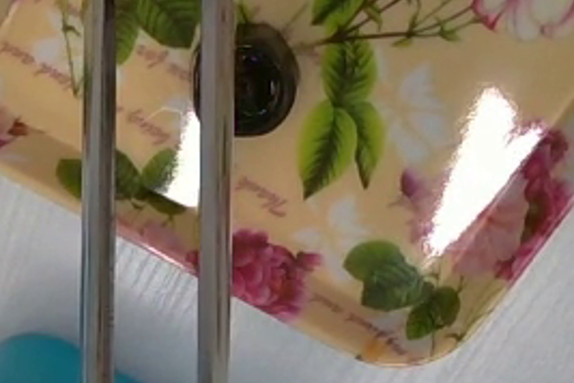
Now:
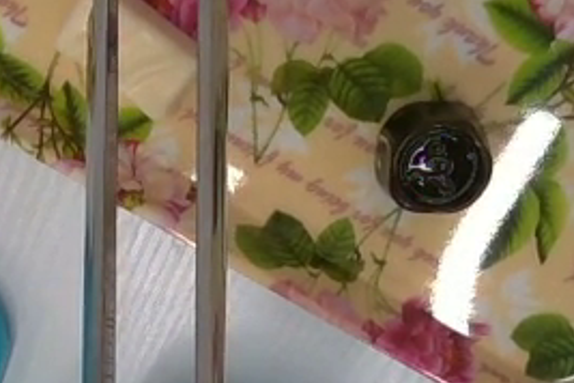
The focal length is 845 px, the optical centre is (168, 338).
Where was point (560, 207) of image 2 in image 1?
[376, 130]
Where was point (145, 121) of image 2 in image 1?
out of view
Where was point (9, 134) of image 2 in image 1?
out of view
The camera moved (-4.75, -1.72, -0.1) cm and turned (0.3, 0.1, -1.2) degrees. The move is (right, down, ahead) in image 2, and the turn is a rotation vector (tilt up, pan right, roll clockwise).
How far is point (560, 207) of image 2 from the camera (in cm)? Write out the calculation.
Match in image 1: (376, 130)
Lens distortion: small
Corrected for the turn = (376, 130) rotated by (-0.3, -0.1, 1.2) degrees = (378, 139)
Shift in x = 378 - 560 = -182 px
Pixels from centre = 378 - 168 = 210 px
Depth = (focal length · move right - pixels from centre · move ahead) / shift = (845 · (-4.75) - 210 · (-0.1)) / (-182) = (-4013.75 - (-21)) / (-182) = -3992.75 / (-182) = 21.9 cm
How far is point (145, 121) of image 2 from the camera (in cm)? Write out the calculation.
Match in image 1: out of view, so can't triangulate
Depth ≈ 22.7 cm
